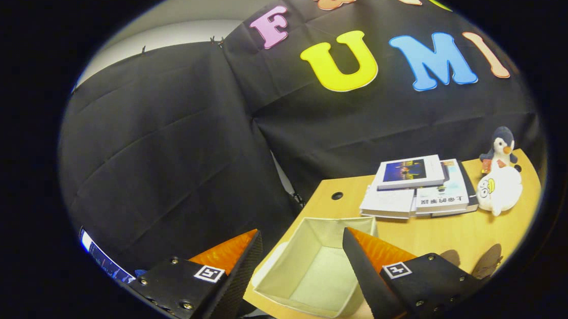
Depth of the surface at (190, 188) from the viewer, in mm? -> 676
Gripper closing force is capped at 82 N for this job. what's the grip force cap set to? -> 82 N
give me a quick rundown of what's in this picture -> A fisheye view of a two-fingered gripper over a wooden table with an open pale bin, a stack of books or boxes and plush toys, with black curtains and colorful letters behind.
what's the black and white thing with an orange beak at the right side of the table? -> a penguin plush toy
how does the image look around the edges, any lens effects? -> fisheye distortion with dark, vignetted corners
